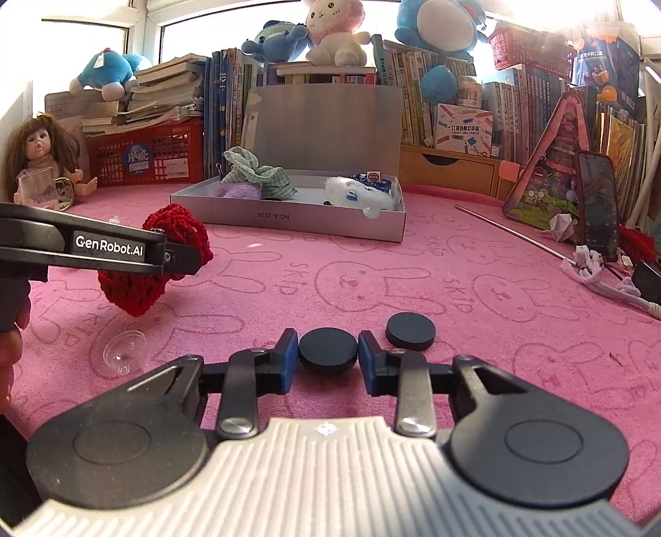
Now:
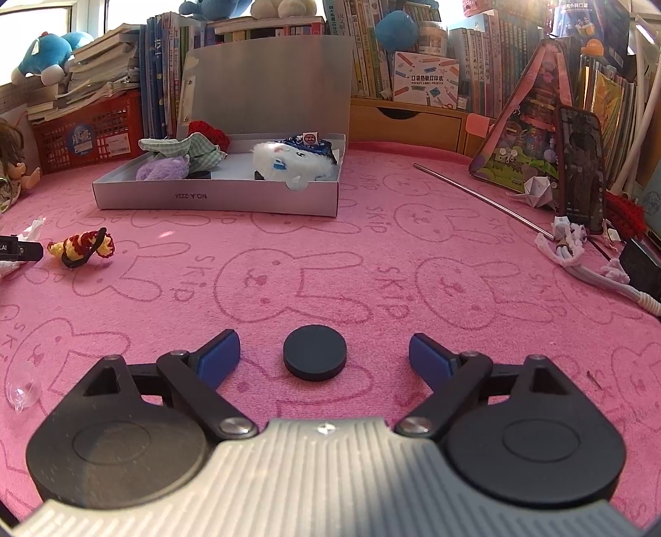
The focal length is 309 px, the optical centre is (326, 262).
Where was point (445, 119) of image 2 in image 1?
[480, 166]
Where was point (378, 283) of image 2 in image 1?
[446, 290]
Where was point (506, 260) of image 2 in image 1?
[539, 278]
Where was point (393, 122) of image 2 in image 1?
[435, 168]
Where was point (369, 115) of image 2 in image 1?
[414, 161]
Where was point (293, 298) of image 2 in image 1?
[383, 296]
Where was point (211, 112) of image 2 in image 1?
[272, 147]
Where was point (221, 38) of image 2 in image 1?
[282, 79]
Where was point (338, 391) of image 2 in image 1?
[432, 357]
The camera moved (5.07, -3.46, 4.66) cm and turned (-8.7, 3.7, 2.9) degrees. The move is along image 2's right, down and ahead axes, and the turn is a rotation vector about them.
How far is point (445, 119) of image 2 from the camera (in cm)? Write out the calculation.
In image 1: (480, 166)
Lens distortion: too large to triangulate
Depth ≈ 47.7 cm
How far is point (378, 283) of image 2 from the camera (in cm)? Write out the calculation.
In image 1: (446, 290)
Lens distortion: too large to triangulate
Depth ≈ 20.9 cm
